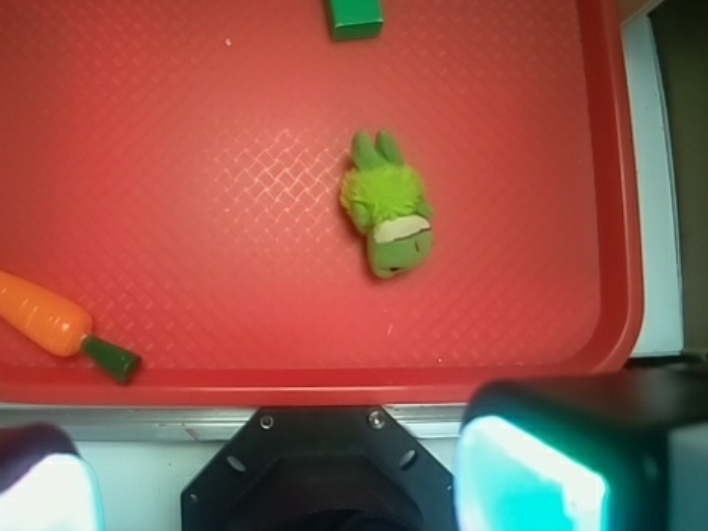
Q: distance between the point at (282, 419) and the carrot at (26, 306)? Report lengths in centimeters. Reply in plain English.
It comes to 14.4 centimeters.
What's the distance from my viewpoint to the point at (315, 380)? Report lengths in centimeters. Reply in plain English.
I'd say 26.9 centimeters.
